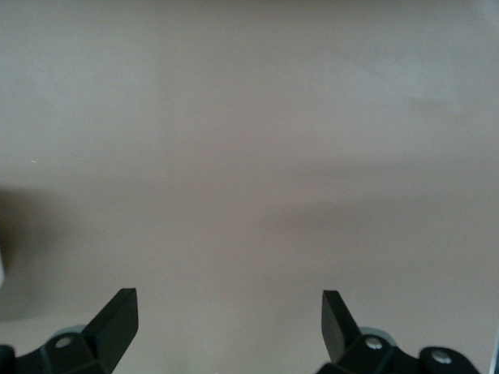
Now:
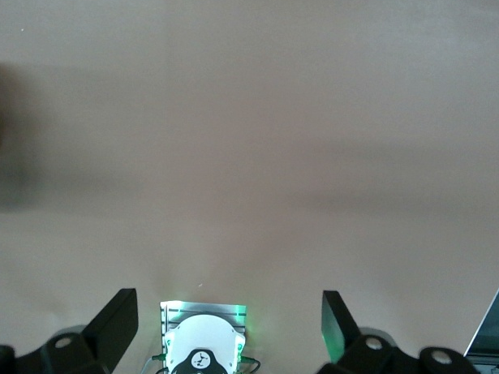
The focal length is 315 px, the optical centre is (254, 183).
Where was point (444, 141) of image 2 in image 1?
[421, 201]
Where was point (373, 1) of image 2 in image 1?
[340, 98]
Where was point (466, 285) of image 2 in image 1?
[471, 329]
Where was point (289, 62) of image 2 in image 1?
[276, 155]
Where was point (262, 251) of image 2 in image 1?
[273, 327]
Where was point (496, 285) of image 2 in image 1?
[498, 324]
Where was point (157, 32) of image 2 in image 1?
[157, 145]
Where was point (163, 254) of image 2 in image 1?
[177, 346]
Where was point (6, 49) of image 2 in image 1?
[18, 177]
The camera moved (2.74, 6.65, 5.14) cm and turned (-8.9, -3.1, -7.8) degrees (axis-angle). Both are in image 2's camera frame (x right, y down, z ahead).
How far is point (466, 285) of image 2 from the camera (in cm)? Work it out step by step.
In image 1: (471, 329)
Lens distortion: small
Without the rotation = (471, 329) rotated by (8.9, 3.1, 7.8) degrees = (464, 305)
Parallax in y = 305 - 285 = 20 px
Pixels from centre = 305 - 183 = 122 px
Depth = (focal length * move down - pixels from centre * move ahead) / parallax = (315 * 6.65 - 122 * 5.14) / 20 = (2094.75 - 627.08) / 20 = 1467.67 / 20 = 73.4 cm
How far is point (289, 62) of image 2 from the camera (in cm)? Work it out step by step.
In image 1: (276, 155)
Lens distortion: small
Without the rotation = (276, 155) rotated by (8.9, 3.1, 7.8) degrees = (301, 109)
Parallax in y = 109 - 62 = 47 px
Pixels from centre = 109 - 183 = -74 px
Depth = (focal length * move down - pixels from centre * move ahead) / parallax = (315 * 6.65 - (-74) * 5.14) / 47 = (2094.75 - (-380.36)) / 47 = 2475.11 / 47 = 52.7 cm
